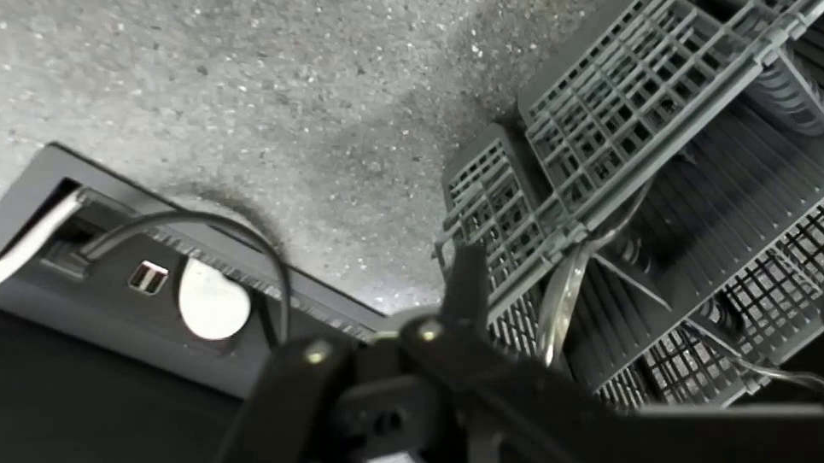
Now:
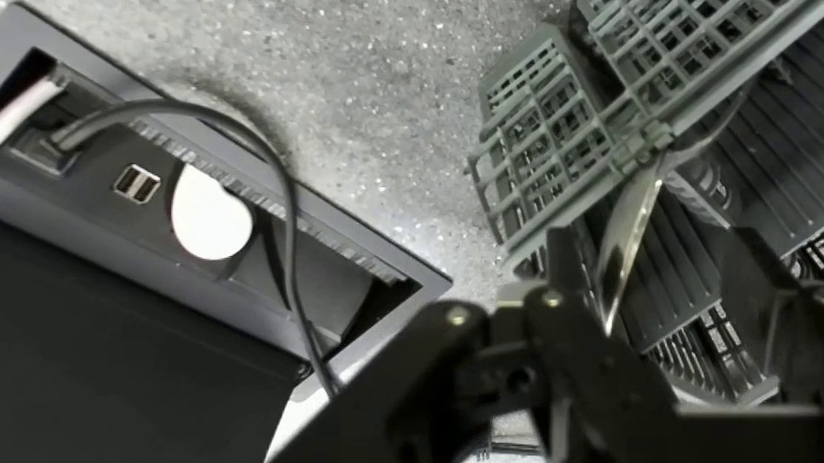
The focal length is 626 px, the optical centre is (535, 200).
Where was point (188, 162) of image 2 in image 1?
[193, 257]
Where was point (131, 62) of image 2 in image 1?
[147, 182]
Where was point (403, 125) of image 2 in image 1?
[379, 212]
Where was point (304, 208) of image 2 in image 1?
[296, 288]
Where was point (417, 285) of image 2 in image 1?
hidden
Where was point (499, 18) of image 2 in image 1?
[455, 122]
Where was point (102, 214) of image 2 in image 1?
[119, 307]
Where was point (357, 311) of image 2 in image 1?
hidden
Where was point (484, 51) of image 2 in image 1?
[444, 148]
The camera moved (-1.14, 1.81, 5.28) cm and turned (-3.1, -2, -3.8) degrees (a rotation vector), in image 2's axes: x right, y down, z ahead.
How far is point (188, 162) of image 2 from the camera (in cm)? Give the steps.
Match in image 1: (193, 257)
Lens distortion: small
With the camera's turn undone = (193, 257) rotated by (3.1, 2, 3.8) degrees = (220, 201)
Disparity in y = 201 - 162 = 39 px
Pixels from centre = 201 - 200 = 1 px
Depth = (focal length * move down - pixels from centre * move ahead) / disparity = (626 * 1.81 - 1 * 5.28) / 39 = (1133.06 - 5.28) / 39 = 1127.78 / 39 = 28.9 cm
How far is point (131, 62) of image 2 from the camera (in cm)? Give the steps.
Match in image 1: (147, 182)
Lens distortion: small
With the camera's turn undone = (147, 182) rotated by (3.1, 2, 3.8) degrees = (178, 124)
Disparity in y = 124 - 62 = 62 px
Pixels from centre = 124 - 200 = -76 px
Depth = (focal length * move down - pixels from centre * move ahead) / disparity = (626 * 1.81 - (-76) * 5.28) / 62 = (1133.06 - (-401.28)) / 62 = 1534.34 / 62 = 24.7 cm
